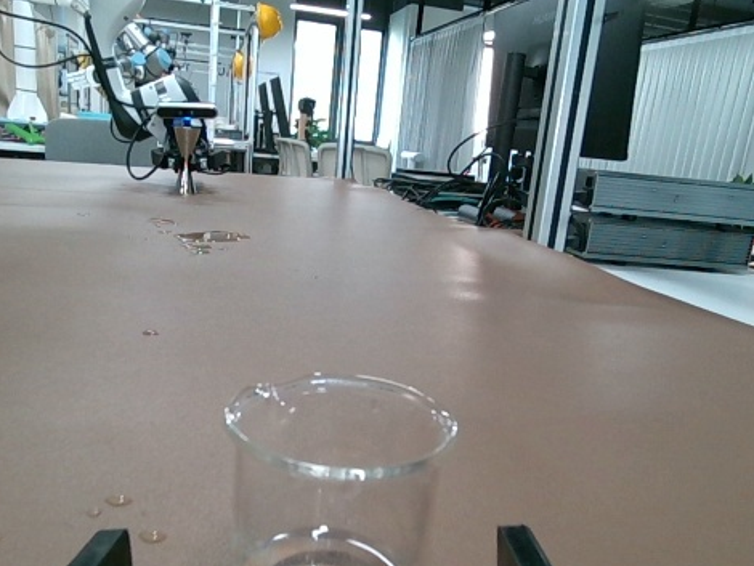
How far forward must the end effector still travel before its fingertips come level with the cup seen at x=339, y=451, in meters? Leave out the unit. 0.082
